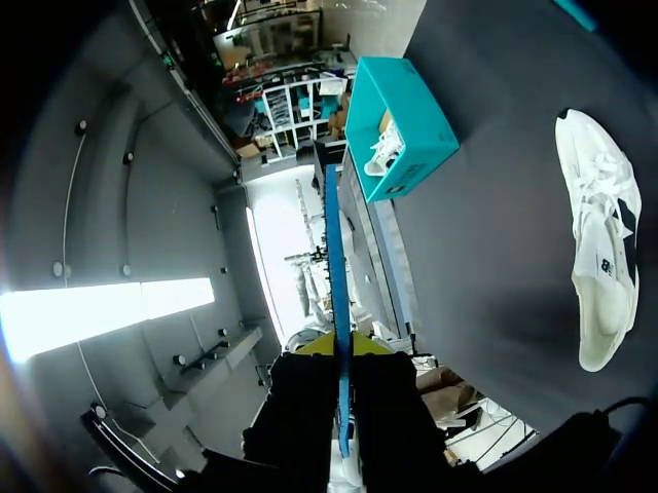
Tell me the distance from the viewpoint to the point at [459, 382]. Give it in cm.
Roughly 114.1 cm.
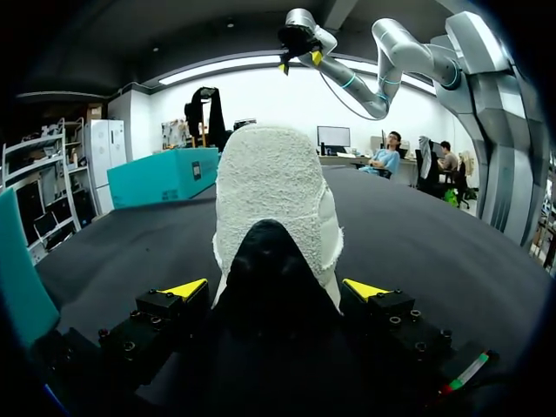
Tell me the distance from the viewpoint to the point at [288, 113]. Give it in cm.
Roughly 292.2 cm.
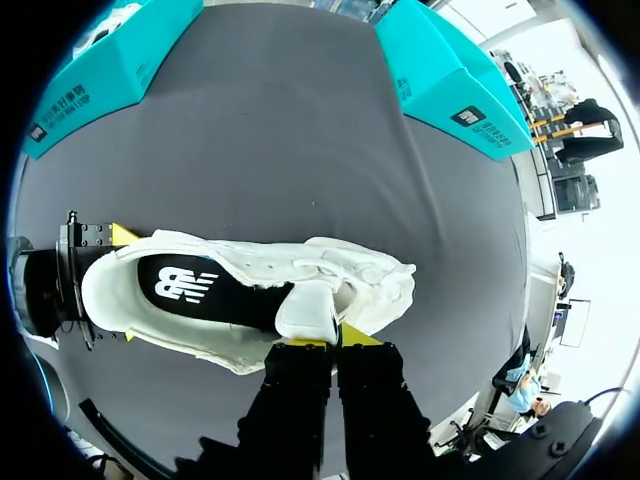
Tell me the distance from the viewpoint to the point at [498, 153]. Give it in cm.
Roughly 37.5 cm.
